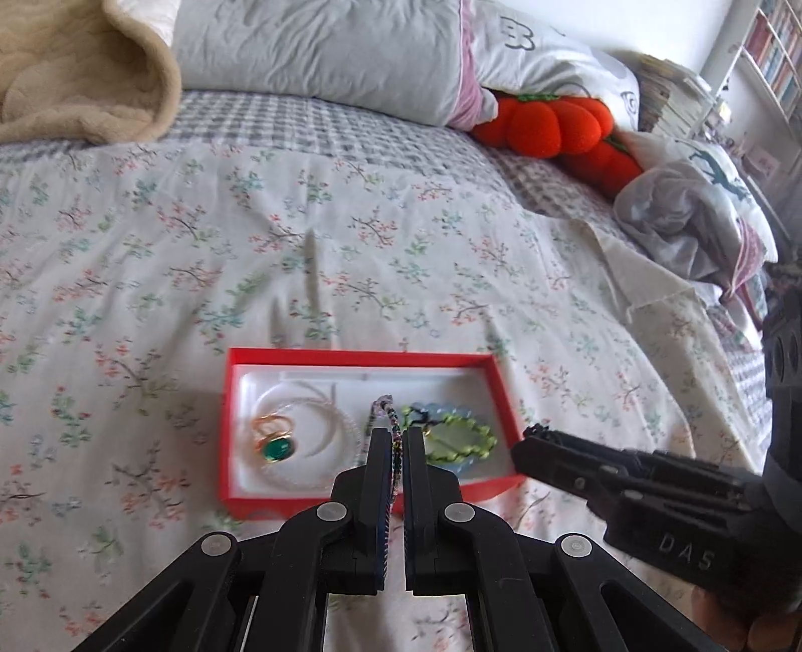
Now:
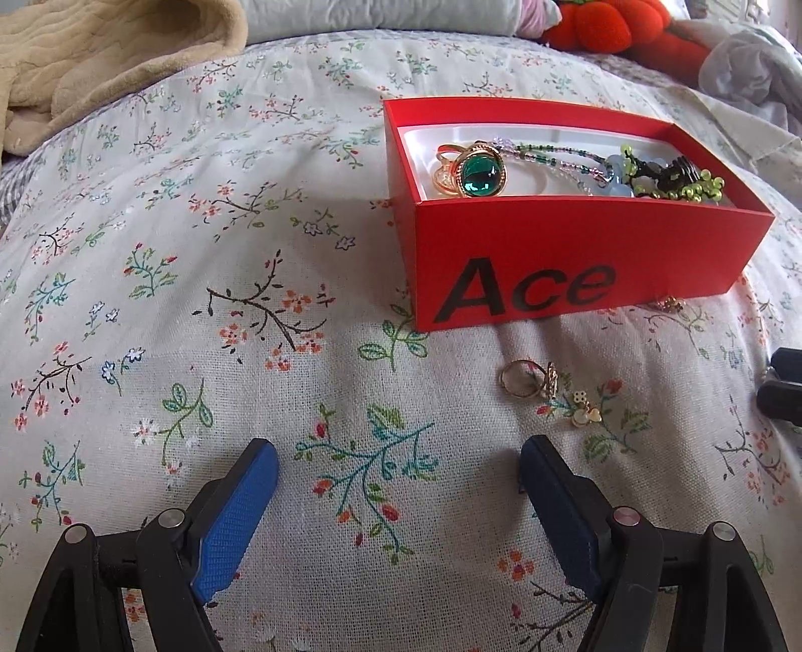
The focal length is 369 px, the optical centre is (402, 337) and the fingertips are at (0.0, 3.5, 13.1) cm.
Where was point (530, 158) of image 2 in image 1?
[331, 407]
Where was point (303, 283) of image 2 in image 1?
[172, 469]
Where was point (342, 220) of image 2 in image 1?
[200, 414]
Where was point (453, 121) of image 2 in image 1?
[282, 363]
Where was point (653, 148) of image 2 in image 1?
[460, 379]
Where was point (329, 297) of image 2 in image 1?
[188, 482]
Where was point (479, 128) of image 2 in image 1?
[302, 372]
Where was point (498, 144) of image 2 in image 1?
[310, 392]
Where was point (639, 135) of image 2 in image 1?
[452, 366]
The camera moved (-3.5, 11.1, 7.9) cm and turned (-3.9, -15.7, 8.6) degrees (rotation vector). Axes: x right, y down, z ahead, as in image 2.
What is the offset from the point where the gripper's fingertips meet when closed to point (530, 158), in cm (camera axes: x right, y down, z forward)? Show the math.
In image 1: (331, 407)
Lens distortion: too large to triangulate
Estimated depth ~ 15.1 cm
Right of the camera ~ 6.0 cm
Down from the camera ~ -8.4 cm
Offset = (right, down, depth) - fingertips = (6.0, -8.4, 15.1) - (0.0, 3.5, 13.1) = (6.0, -11.9, 2.0) cm
Between the fingers? no
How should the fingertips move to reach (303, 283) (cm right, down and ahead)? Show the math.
In image 1: (172, 469)
Lens distortion: too large to triangulate
Estimated depth ~ 14.8 cm
Right of the camera ~ -4.1 cm
Down from the camera ~ -2.3 cm
Offset = (right, down, depth) - fingertips = (-4.1, -2.3, 14.8) - (0.0, 3.5, 13.1) = (-4.1, -5.8, 1.7) cm
Between the fingers? no
